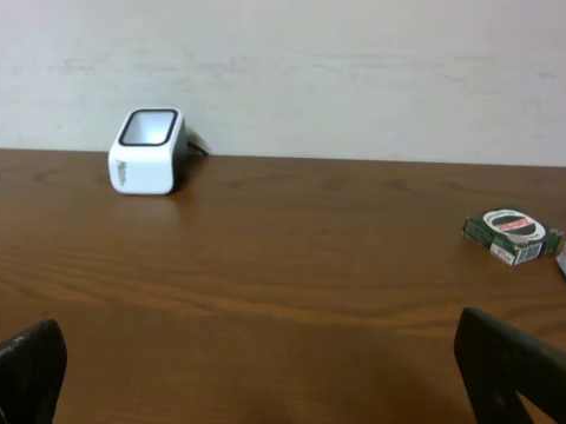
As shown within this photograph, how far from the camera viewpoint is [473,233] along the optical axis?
0.431 metres

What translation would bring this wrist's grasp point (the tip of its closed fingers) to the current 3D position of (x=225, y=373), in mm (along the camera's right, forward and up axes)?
(-35, 185, -85)

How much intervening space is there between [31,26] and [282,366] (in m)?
0.599

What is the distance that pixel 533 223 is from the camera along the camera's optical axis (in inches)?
16.56

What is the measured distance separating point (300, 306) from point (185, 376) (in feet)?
0.372

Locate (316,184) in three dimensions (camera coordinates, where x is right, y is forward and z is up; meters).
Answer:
(0.046, 0.544, 0.039)

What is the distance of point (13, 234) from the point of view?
426 mm

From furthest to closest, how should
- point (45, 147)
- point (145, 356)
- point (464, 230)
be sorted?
point (45, 147)
point (464, 230)
point (145, 356)

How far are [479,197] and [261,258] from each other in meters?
0.305

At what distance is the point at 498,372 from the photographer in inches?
3.32

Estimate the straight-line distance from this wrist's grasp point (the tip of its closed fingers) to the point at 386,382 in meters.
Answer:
0.218

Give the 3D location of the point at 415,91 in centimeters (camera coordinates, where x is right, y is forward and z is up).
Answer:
(18.1, 53.9, 16.6)

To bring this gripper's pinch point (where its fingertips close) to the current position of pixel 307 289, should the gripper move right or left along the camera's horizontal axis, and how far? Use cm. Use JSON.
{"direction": "right", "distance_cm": 3.0}

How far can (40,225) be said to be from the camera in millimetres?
443

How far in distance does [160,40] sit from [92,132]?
203mm

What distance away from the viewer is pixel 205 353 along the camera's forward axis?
0.293 meters

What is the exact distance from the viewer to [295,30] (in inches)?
20.07

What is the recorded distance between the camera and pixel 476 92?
0.534m

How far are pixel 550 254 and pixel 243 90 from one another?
0.426 metres

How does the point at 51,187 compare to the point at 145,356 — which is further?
the point at 51,187

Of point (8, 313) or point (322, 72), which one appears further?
point (322, 72)

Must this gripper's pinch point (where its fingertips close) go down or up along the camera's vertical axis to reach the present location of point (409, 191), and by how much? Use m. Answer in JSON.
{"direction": "up", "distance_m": 0.062}

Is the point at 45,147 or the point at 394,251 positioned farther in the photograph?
the point at 45,147

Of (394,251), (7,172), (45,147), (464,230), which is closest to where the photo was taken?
(394,251)

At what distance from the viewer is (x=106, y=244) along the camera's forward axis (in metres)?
0.414

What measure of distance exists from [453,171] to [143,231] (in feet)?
1.448

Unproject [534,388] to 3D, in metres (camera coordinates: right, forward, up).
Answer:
(0.047, 0.075, -0.033)
